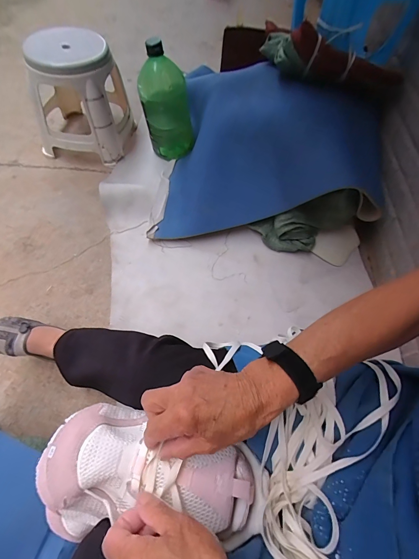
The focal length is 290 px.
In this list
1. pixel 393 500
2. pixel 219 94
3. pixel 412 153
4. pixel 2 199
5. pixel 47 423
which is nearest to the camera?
pixel 393 500

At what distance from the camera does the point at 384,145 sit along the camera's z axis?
0.962m

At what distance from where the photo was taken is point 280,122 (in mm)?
979

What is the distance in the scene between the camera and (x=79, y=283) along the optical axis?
843mm

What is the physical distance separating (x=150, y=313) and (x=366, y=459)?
0.589m

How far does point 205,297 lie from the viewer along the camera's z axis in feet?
2.736

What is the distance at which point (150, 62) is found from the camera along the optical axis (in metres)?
0.893

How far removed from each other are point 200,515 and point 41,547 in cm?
35.4

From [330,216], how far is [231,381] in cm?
75.3

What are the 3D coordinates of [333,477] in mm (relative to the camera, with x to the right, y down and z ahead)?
(129, 206, 302)

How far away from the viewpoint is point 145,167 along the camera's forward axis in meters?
1.120

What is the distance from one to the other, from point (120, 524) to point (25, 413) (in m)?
0.530

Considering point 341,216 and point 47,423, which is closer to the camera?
point 47,423

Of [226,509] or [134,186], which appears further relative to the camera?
[134,186]

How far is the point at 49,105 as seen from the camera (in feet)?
3.965

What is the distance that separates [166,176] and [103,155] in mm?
258

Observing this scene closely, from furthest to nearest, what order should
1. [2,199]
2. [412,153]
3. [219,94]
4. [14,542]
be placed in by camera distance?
[219,94] > [2,199] > [412,153] > [14,542]

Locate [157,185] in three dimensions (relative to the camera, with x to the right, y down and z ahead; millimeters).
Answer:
(-185, -334, 1033)

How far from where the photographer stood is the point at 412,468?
0.848 ft

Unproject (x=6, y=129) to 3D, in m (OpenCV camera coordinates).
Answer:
(-0.844, -0.626, 1.212)

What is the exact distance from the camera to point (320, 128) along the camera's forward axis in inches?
37.40

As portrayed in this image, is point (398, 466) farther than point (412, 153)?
No

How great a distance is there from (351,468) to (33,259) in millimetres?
920
